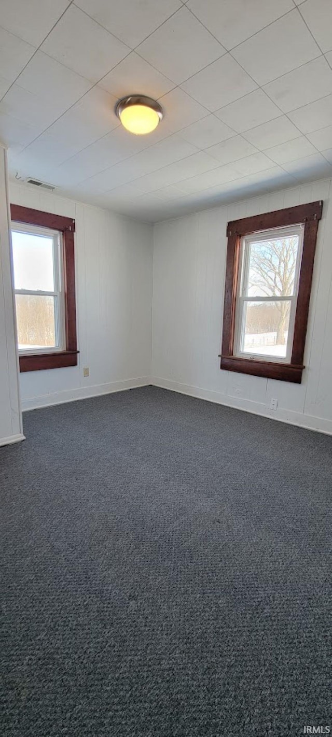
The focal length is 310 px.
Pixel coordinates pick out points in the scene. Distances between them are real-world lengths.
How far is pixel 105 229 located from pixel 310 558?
13.6ft

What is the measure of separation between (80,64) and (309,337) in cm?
285

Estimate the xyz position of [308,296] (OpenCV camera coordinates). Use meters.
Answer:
(1.47, -0.74, 3.20)

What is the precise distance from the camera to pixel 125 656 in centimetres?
110

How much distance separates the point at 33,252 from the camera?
3594 mm

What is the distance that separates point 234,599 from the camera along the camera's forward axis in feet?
4.41

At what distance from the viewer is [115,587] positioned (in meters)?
1.38

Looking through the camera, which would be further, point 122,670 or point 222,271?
point 222,271

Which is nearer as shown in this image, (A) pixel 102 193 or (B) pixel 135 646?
(B) pixel 135 646

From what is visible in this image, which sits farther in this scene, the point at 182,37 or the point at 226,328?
the point at 226,328

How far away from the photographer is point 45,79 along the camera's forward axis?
177 cm

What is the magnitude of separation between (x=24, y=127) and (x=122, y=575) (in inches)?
116

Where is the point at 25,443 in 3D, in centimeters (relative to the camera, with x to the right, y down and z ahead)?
(-127, 68, 281)

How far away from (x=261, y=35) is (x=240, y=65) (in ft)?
0.59

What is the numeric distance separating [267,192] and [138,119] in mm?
1964

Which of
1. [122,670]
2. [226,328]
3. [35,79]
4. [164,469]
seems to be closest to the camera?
[122,670]

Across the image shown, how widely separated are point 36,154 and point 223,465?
303cm

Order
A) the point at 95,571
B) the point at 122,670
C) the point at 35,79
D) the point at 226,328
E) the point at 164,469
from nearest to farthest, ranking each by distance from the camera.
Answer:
the point at 122,670 → the point at 95,571 → the point at 35,79 → the point at 164,469 → the point at 226,328

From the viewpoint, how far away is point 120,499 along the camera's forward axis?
2.02m

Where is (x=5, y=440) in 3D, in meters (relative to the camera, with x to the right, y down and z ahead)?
(-1.44, 0.65, 2.79)

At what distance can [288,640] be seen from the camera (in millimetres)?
1178

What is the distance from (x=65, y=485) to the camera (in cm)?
217

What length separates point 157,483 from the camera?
2.22m
